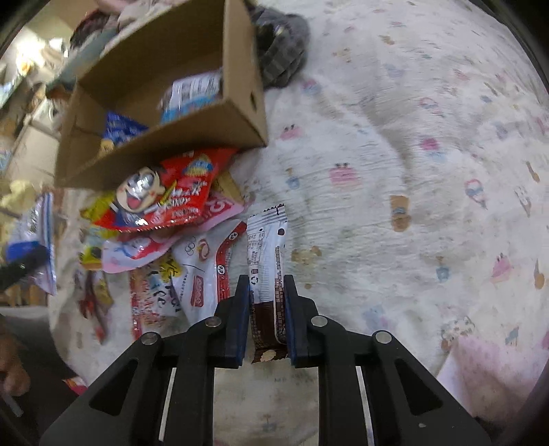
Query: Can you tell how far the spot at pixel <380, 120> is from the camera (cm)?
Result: ~16.0 centimeters
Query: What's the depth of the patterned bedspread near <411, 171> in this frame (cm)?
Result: ~13.4 centimeters
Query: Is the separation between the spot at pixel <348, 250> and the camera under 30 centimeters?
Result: yes
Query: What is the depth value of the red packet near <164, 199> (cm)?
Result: ~14.5 centimeters
